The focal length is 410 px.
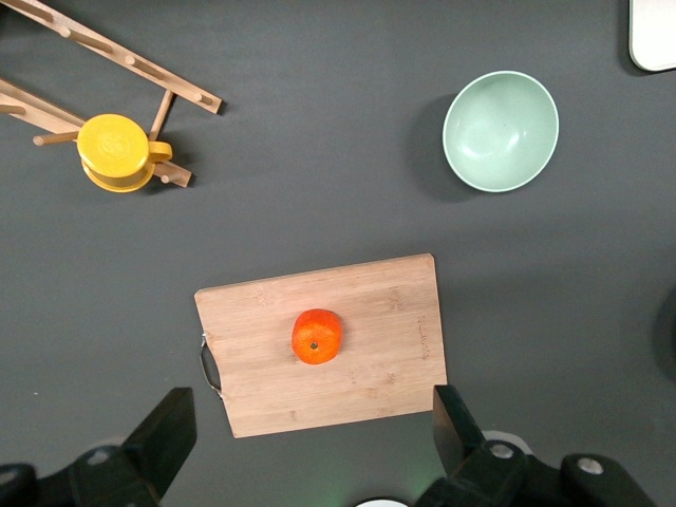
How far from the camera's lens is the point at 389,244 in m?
0.561

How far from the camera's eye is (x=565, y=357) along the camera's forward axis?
607 mm

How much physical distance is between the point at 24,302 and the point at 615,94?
0.844 metres

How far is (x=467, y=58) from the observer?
502 millimetres

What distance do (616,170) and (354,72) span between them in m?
0.368

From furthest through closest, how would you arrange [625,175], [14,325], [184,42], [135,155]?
1. [14,325]
2. [625,175]
3. [184,42]
4. [135,155]

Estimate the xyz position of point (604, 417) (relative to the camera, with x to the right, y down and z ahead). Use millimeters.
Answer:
(412, 250, 634)

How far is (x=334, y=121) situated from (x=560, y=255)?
35.9cm

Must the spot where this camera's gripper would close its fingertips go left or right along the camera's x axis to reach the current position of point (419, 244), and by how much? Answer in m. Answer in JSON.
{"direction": "right", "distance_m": 0.118}

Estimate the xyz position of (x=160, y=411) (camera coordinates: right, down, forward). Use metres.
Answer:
(-0.058, 0.049, 0.130)

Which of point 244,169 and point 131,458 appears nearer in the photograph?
point 131,458

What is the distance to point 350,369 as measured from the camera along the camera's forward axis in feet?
1.950

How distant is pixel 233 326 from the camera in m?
0.575

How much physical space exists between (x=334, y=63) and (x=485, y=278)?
0.348 meters

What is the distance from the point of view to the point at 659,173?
53.9 centimetres

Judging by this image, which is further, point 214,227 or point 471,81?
point 214,227

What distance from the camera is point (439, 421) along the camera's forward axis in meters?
0.141

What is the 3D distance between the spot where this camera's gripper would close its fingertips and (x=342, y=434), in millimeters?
518

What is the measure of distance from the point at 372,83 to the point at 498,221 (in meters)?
0.246

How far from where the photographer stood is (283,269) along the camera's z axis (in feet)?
1.866

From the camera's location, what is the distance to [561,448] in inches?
25.48

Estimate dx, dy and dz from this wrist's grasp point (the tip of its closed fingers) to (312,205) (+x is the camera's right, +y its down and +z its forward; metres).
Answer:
(-0.028, -0.132, 0.382)

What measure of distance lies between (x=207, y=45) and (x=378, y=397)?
0.527 meters

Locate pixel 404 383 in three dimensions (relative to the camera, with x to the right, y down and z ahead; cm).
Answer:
(9.2, 18.5, 60.2)

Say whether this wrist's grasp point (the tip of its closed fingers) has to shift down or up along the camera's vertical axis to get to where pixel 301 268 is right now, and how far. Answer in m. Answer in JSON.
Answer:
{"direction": "up", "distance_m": 0.047}

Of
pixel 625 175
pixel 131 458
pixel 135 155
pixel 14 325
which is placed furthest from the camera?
pixel 14 325

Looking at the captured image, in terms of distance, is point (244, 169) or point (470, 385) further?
point (470, 385)
